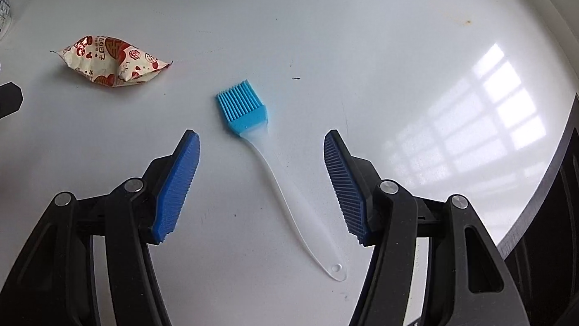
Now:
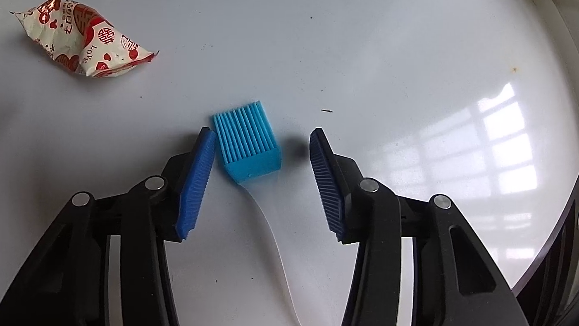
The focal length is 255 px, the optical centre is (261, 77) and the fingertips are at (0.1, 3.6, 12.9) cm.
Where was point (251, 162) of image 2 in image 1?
[246, 118]
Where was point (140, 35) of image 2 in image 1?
[158, 51]
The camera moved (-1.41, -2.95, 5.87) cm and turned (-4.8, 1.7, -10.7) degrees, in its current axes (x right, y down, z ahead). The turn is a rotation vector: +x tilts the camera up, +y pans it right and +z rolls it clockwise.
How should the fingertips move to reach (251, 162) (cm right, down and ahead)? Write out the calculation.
In image 1: (246, 118)
Lens distortion: small
Corrected for the turn = (246, 118) rotated by (4.8, -1.7, 10.7) degrees = (233, 92)
Shift in y = 92 - 162 = -70 px
Pixels from centre = 92 - 77 = 15 px
Depth = (focal length · move down - pixels from centre · move ahead) / shift = (255 · (-2.95) - 15 · 5.87) / (-70) = (-752.25 - 88.05) / (-70) = -840.3 / (-70) = 12.0 cm
Right of the camera ≈ -0.5 cm
Down from the camera ≈ 4.2 cm
Offset = (right, down, depth) - fingertips = (-0.5, 4.2, 12.0) - (0.1, 3.6, 12.9) = (-0.6, 0.6, -0.9) cm
Between the fingers? yes
